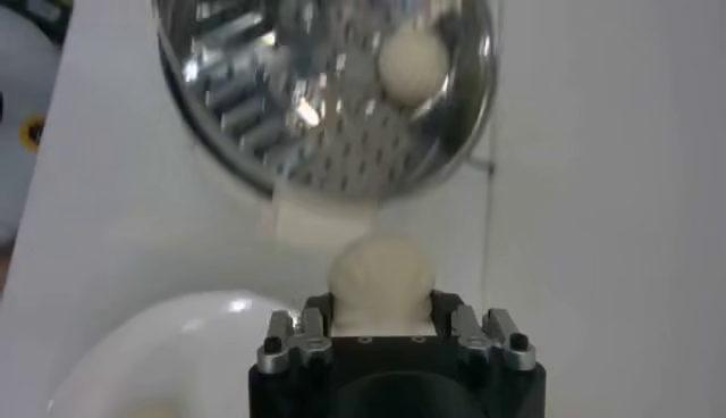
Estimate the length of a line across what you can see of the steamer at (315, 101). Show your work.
Physical size ≈ 28.1 cm
Edge pixels: (177, 101), (492, 101)
Apparent size = 492 - 177 = 315 px
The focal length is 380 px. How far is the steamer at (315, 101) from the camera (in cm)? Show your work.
Distance from the camera = focal length * physical size / apparent size = 380 * 28.1 / 315 = 33.9 cm
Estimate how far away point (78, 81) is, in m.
0.409
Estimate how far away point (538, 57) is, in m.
0.597
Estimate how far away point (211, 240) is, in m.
0.447
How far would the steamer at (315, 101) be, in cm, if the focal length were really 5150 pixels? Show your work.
Distance from the camera = focal length * physical size / apparent size = 5150 * 28.1 / 315 = 459.4 cm
